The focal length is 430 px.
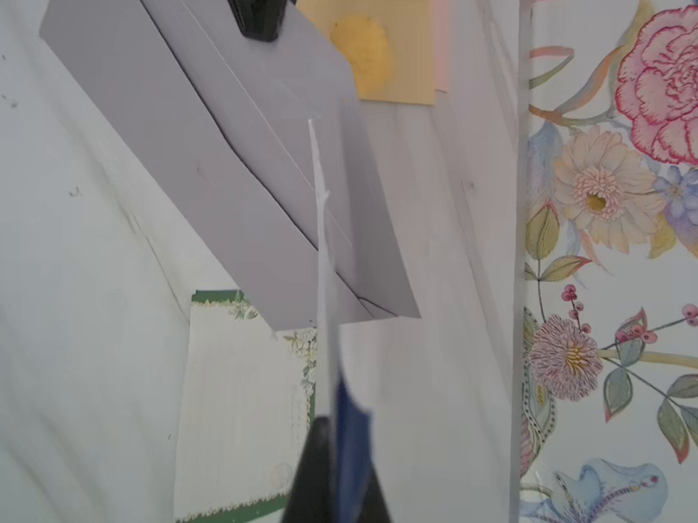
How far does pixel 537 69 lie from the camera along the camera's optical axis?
564 millimetres

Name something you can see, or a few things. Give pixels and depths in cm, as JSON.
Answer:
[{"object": "letter paper", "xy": [239, 402], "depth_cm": 36.3}, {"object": "yellow house-shaped card", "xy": [379, 0], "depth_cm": 40.7}]

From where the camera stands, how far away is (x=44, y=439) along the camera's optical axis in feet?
0.973

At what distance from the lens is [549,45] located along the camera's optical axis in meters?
0.549

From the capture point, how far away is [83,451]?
0.310m

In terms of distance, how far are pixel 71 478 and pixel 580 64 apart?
0.639 m

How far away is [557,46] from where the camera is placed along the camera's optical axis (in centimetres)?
54.1

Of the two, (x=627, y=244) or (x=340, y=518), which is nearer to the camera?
(x=340, y=518)

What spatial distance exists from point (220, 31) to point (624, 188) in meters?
0.488

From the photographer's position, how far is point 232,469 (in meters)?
0.365

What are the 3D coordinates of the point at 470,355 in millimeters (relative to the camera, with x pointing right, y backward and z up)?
(135, -509, -95)

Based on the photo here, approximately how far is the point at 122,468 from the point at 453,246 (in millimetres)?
359

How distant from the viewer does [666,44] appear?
0.443 m

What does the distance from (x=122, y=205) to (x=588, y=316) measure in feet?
1.652

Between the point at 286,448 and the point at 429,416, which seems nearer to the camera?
the point at 286,448

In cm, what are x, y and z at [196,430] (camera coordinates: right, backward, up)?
(-12.0, -34.8, -12.0)

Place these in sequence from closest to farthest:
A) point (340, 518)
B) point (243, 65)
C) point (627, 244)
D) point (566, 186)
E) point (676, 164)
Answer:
point (340, 518)
point (243, 65)
point (676, 164)
point (627, 244)
point (566, 186)

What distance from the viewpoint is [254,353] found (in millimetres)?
367
